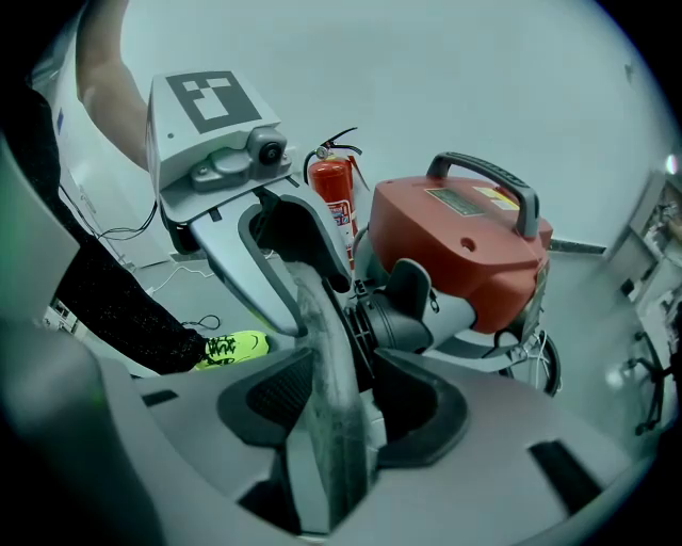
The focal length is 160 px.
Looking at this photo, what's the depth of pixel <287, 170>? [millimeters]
119 millimeters
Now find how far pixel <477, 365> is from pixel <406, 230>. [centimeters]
16 centimeters
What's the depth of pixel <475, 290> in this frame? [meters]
0.10 meters
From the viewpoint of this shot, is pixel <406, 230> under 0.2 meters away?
yes
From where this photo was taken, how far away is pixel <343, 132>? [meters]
0.34 meters
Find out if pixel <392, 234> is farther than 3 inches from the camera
yes
